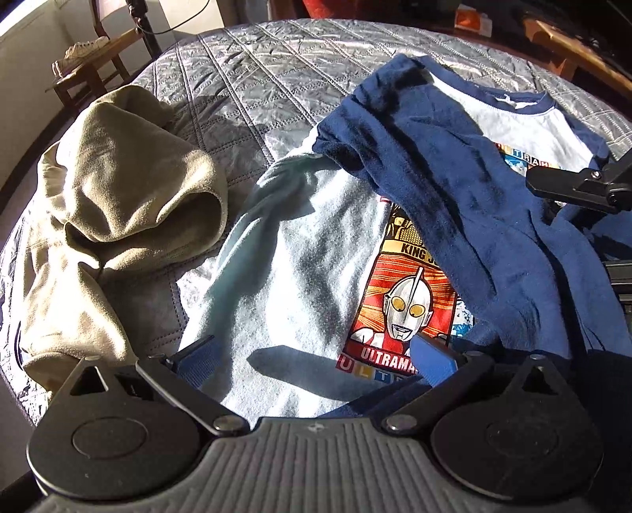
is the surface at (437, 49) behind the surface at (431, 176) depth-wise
Yes.

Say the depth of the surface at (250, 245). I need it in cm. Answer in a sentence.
It's roughly 17.7 cm from the lens.

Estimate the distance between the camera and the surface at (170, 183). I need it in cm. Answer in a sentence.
Its depth is about 18.8 cm.

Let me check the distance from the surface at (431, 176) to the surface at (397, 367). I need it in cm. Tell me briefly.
Around 13.0 cm, point to point.

